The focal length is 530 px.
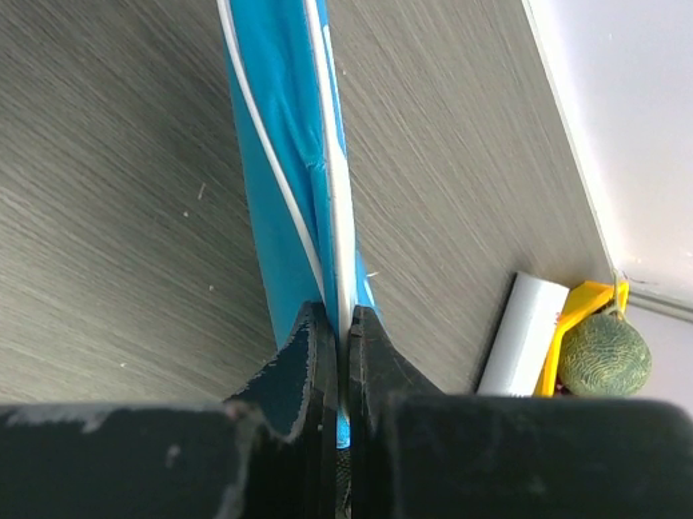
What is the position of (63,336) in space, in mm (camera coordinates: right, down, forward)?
(-161, 44, 299)

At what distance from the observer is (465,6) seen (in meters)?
0.47

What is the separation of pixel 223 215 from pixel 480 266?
348 mm

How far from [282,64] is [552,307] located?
22.19 inches

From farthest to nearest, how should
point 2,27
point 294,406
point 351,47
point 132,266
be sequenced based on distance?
1. point 351,47
2. point 132,266
3. point 2,27
4. point 294,406

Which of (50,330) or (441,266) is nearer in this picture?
(50,330)

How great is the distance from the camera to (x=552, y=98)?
62.3 cm

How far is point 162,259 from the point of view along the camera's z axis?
1.079 ft

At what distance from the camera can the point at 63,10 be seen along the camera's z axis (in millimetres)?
257

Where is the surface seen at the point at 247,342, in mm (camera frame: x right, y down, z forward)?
(-74, 62, 394)

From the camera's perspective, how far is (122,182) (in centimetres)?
29.9

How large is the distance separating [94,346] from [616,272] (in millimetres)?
918

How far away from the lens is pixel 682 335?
95.2cm

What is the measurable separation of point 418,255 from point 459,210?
7.4 centimetres

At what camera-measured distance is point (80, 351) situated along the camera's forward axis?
0.31 m

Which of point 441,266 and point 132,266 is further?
point 441,266

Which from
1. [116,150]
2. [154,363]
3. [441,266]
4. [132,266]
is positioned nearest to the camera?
[116,150]

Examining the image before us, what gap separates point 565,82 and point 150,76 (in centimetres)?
51.0

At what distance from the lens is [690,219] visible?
2.431 feet

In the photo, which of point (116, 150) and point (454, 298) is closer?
point (116, 150)

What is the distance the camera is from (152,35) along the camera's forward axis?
0.29 meters

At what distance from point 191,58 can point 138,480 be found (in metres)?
0.32

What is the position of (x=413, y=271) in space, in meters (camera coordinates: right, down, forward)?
(0.066, 0.012, 0.517)
